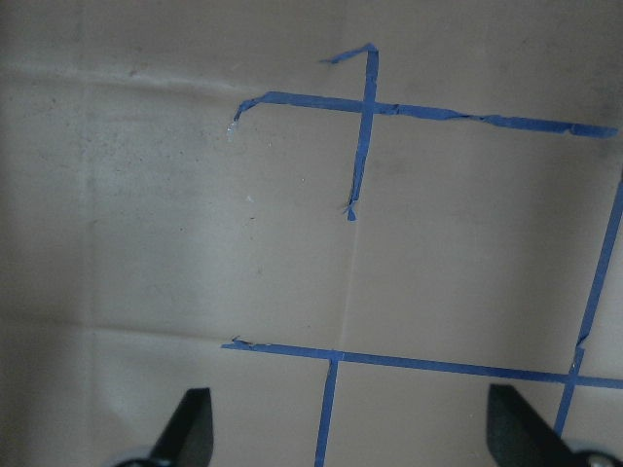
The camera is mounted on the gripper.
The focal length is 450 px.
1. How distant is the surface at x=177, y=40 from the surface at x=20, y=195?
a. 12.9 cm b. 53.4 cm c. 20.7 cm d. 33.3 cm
c. 20.7 cm
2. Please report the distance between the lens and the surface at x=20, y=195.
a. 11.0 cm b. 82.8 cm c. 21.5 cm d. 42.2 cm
d. 42.2 cm
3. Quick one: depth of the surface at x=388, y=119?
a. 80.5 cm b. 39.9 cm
b. 39.9 cm
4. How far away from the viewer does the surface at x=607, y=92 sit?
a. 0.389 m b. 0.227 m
a. 0.389 m
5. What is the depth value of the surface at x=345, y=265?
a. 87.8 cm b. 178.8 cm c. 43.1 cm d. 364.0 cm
c. 43.1 cm
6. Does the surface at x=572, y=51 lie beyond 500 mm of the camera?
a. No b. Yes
a. No
